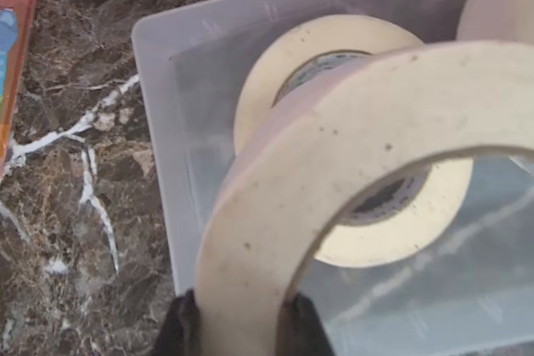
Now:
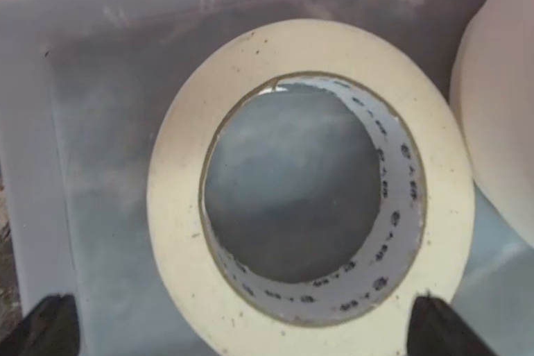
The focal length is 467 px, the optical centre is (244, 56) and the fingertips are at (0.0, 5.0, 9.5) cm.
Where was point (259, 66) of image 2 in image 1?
[303, 49]
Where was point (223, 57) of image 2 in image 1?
[279, 45]
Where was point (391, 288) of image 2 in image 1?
[410, 200]
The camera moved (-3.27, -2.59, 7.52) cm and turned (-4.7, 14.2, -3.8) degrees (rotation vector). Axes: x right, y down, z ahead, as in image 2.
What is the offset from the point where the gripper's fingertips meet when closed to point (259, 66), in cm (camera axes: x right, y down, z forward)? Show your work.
In image 1: (303, 49)
Lens distortion: small
Without the rotation = (303, 49) rotated by (4.7, -14.2, 3.8) degrees = (188, 10)
Parallax in x = 188 - 259 = -71 px
Pixels from centre = 188 - 244 = -56 px
Depth = (focal length * move right - pixels from centre * move ahead) / parallax = (467 * (-3.27) - (-56) * 7.52) / (-71) = (-1527.09 - (-421.12)) / (-71) = -1105.97 / (-71) = 15.6 cm
Right of the camera = (x - centre x) * depth / focal length = (259 - 244) * 15.6 / 467 = 0.5 cm
Down from the camera = (y - centre y) * depth / focal length = (66 - 56) * 15.6 / 467 = 0.3 cm
From the fingertips = (right, down, depth) - fingertips = (0.5, 0.3, 15.6) - (0.0, 5.0, 9.5) = (0.5, -4.7, 6.1) cm
Between the fingers? no
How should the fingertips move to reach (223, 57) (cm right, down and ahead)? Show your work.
In image 1: (279, 45)
Lens distortion: small
Without the rotation = (279, 45) rotated by (4.7, -14.2, 3.8) degrees = (164, 4)
Parallax in x = 164 - 223 = -59 px
Pixels from centre = 164 - 244 = -80 px
Depth = (focal length * move right - pixels from centre * move ahead) / parallax = (467 * (-3.27) - (-80) * 7.52) / (-59) = (-1527.09 - (-601.6)) / (-59) = -925.49 / (-59) = 15.7 cm
Right of the camera = (x - centre x) * depth / focal length = (223 - 244) * 15.7 / 467 = -0.7 cm
Down from the camera = (y - centre y) * depth / focal length = (57 - 56) * 15.7 / 467 = 0.0 cm
From the fingertips = (right, down, depth) - fingertips = (-0.7, 0.0, 15.7) - (0.0, 5.0, 9.5) = (-0.7, -5.0, 6.2) cm
Between the fingers? no
